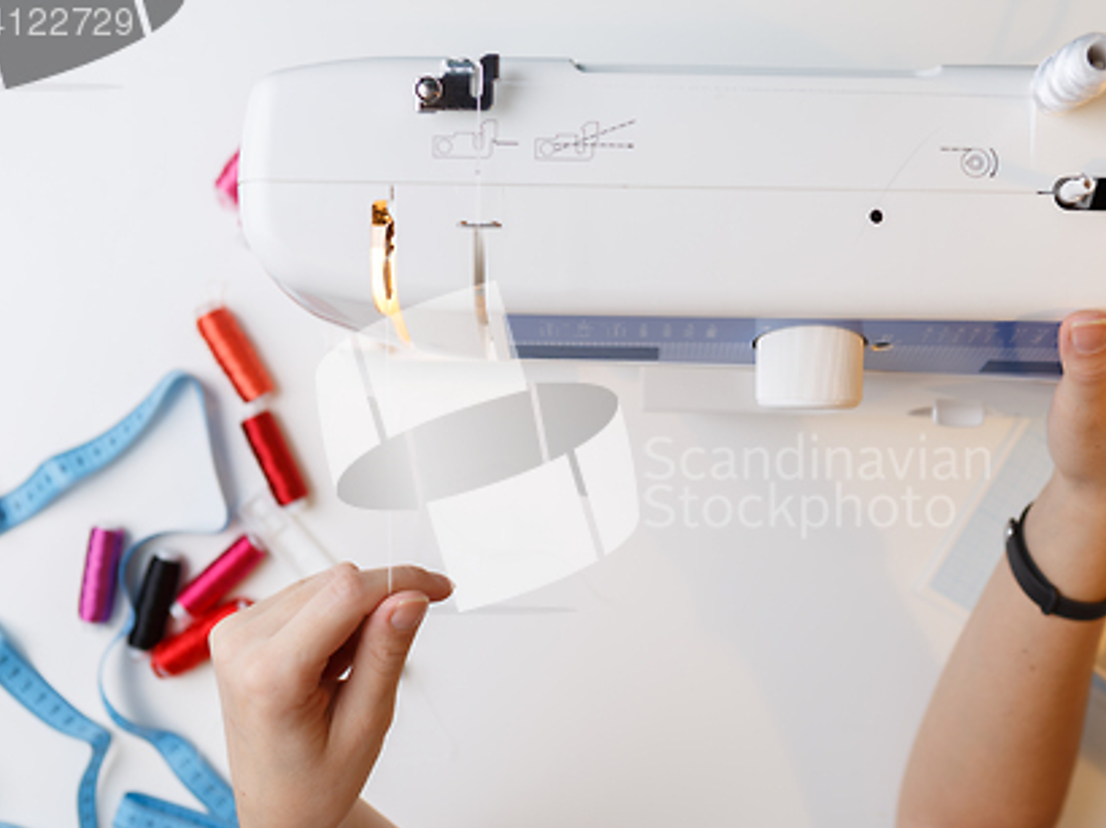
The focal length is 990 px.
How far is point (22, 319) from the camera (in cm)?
54.9
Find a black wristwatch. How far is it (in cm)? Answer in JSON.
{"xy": [1050, 592], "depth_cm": 44.8}
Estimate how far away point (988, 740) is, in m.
0.469
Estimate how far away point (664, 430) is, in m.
0.543
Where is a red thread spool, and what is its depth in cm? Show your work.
Location: (190, 643)
Edges: (155, 672), (249, 600)
Size in the image = sqrt((249 - 155)^2 + (672 - 600)^2) = 118 px
Real size ≈ 6.5 cm
Distance from the camera = focal length * real size / size in the image = 990 * 6.5 / 118 = 54.5 cm
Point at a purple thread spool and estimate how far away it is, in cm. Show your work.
Location: (101, 573)
Edges: (93, 621), (109, 529)
Size in the image = sqrt((109 - 93)^2 + (621 - 529)^2) = 93 px
Real size ≈ 5.1 cm
Distance from the camera = focal length * real size / size in the image = 990 * 5.1 / 93 = 54.3 cm
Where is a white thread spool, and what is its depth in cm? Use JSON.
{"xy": [1077, 74], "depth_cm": 35.4}
